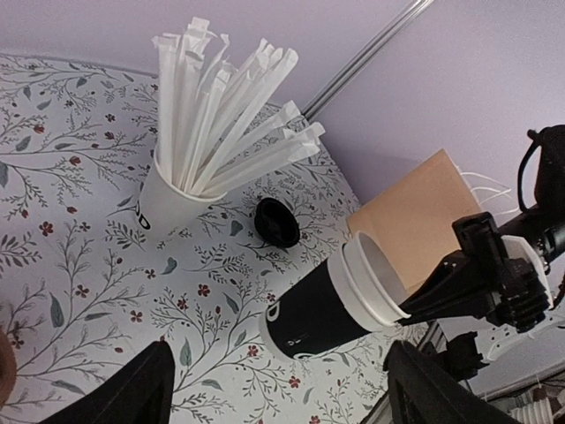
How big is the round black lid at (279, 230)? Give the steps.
Real size ≈ 8.6 cm
Edge pixels: (260, 201), (290, 246)
Size in pixels = √((290 - 260)² + (246 - 201)²) = 54 px
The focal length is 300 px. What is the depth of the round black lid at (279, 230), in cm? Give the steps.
Distance = focal length · real size / size in pixels = 300 · 8.6 / 54 = 47.8 cm
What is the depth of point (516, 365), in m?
0.545
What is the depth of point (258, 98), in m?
0.254
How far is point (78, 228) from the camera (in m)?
0.281
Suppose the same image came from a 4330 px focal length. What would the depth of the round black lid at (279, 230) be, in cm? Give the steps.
Distance = focal length · real size / size in pixels = 4330 · 8.6 / 54 = 689.6 cm
